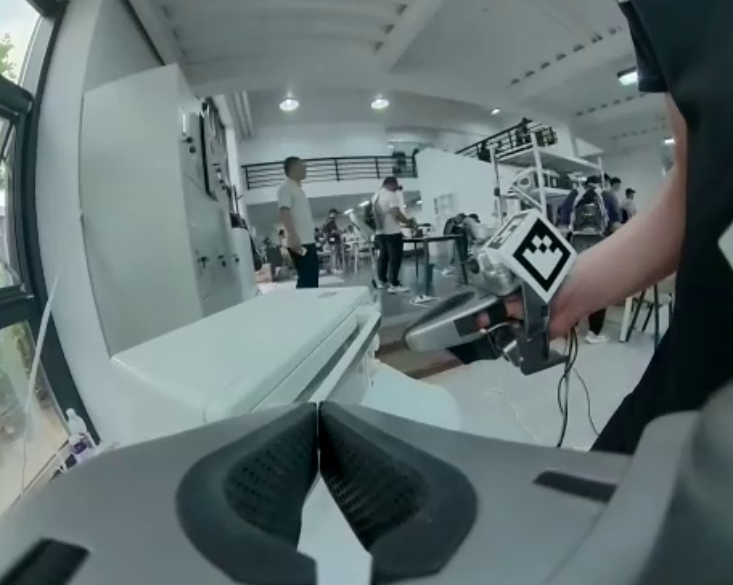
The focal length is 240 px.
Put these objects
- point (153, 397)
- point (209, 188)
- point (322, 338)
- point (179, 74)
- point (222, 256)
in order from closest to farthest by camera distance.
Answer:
point (153, 397) → point (322, 338) → point (179, 74) → point (209, 188) → point (222, 256)

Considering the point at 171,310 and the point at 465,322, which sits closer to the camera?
the point at 465,322

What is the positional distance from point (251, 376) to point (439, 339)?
18.6 cm

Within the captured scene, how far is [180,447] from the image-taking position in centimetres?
5.3

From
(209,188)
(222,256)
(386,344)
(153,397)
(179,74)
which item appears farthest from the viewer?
(386,344)

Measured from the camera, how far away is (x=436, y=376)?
1850 millimetres

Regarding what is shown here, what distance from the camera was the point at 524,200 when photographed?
2.451 m

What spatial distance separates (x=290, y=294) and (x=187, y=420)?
378 millimetres

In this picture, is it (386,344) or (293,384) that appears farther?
(386,344)

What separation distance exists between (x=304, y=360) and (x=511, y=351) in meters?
0.227

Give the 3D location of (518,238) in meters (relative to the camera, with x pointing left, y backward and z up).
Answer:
(-0.147, -0.221, 0.050)

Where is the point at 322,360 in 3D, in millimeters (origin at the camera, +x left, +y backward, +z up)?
(54, -300, -88)

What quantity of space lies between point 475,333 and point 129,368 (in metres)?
0.391

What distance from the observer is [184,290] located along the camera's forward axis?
666mm

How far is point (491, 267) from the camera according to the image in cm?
25.8

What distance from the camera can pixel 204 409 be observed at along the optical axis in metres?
0.154

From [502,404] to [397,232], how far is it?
238.7 centimetres

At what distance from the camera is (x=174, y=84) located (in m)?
0.509

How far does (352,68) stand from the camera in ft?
6.014

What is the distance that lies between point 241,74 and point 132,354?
2508mm

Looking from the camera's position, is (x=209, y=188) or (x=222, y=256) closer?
(x=209, y=188)

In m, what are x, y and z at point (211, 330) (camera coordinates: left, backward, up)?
(0.234, -0.322, -0.061)

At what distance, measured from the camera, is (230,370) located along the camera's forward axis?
0.208 meters
